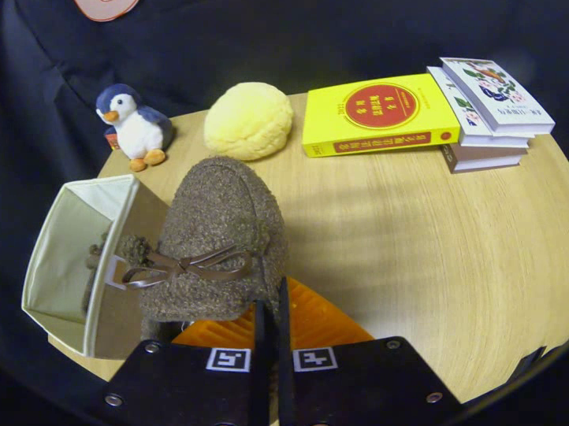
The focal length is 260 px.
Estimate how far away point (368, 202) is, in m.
0.368
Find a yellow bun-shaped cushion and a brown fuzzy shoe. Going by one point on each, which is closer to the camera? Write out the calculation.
Yellow bun-shaped cushion: at (249, 120), depth ≈ 42.3 cm
Brown fuzzy shoe: at (220, 229), depth ≈ 13.9 cm
Comparison: 13.9 < 42.3
Answer: brown fuzzy shoe
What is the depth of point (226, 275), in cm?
11.6
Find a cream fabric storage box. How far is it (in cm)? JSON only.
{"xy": [66, 253], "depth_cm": 30.5}
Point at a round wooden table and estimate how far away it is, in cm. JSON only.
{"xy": [440, 253], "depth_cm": 28.3}
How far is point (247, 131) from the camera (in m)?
0.426
